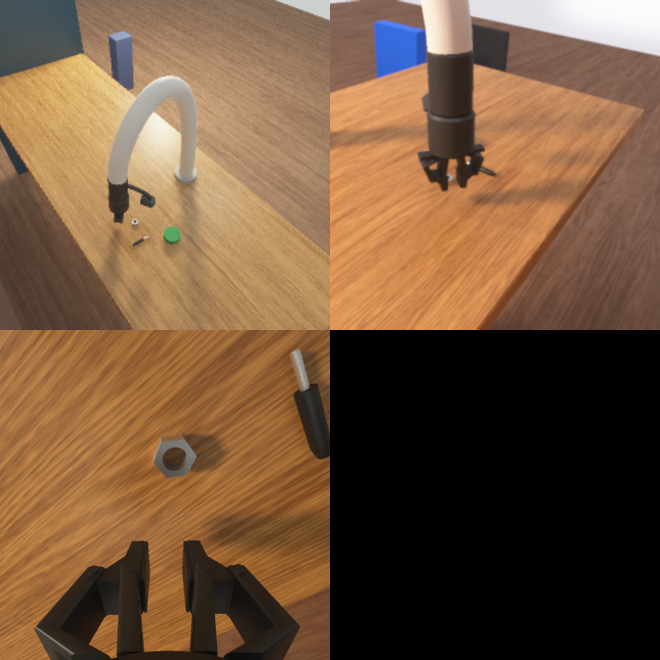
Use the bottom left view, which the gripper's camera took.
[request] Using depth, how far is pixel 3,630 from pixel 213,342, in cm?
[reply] Approximately 27.7 centimetres.
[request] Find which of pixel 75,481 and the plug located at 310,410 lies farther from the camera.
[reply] Pixel 75,481.
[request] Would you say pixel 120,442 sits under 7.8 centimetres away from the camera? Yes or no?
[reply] No.
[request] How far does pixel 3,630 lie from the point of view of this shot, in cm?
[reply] Approximately 18.9 centimetres.
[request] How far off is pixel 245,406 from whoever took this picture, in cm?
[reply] Approximately 10.2 centimetres.
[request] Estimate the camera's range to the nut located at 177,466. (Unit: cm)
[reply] Approximately 11.0 centimetres.
